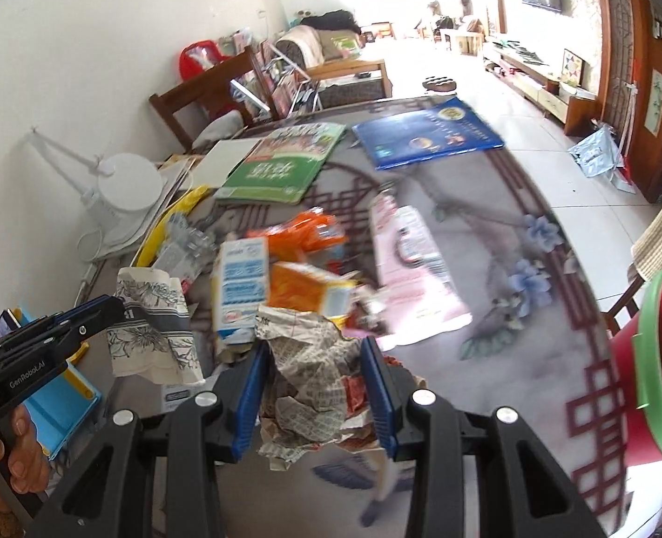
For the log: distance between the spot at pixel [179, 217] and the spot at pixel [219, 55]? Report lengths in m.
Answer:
1.006 metres
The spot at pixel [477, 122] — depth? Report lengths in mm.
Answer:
463 millimetres
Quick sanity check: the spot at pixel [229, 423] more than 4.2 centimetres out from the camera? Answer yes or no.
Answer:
yes
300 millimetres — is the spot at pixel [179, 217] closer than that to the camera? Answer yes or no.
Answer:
no
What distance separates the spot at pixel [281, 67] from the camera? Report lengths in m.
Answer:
1.450 metres
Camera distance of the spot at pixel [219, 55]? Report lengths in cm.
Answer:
92.4 centimetres
